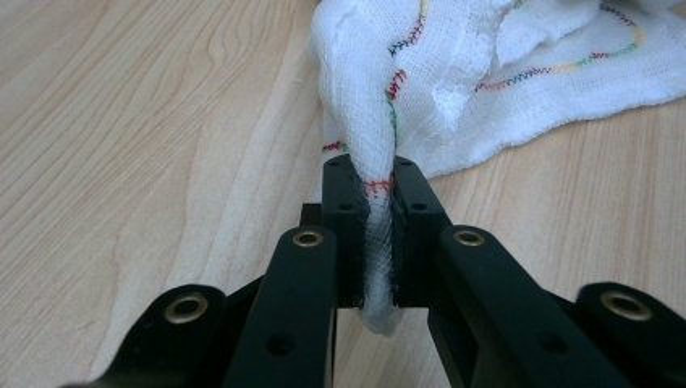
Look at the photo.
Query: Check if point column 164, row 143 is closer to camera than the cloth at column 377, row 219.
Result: no
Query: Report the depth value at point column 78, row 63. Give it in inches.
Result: Estimated at 6.6in.
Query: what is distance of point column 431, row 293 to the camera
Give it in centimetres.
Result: It's 8.5cm away.
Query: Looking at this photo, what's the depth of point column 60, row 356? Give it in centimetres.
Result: Roughly 11.0cm.
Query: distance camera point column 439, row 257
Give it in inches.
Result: 3.0in from the camera.
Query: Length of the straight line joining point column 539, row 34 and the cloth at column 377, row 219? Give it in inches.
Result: I get 4.9in.
